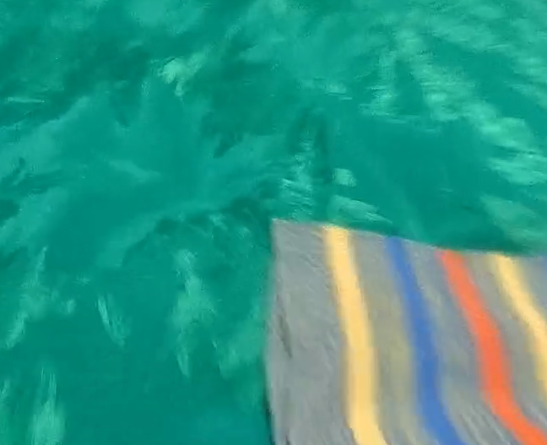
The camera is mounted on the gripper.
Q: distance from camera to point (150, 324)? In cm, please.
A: 16.7 cm.
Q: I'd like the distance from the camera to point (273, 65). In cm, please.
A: 31.8 cm.
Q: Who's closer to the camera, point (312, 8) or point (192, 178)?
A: Point (192, 178).
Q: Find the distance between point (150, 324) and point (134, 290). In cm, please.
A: 1.6 cm.
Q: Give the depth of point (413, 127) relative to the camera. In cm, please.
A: 28.3 cm.
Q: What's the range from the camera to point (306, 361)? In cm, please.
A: 15.8 cm.
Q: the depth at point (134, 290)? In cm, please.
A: 17.7 cm.
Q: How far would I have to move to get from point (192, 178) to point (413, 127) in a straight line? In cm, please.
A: 13.0 cm.
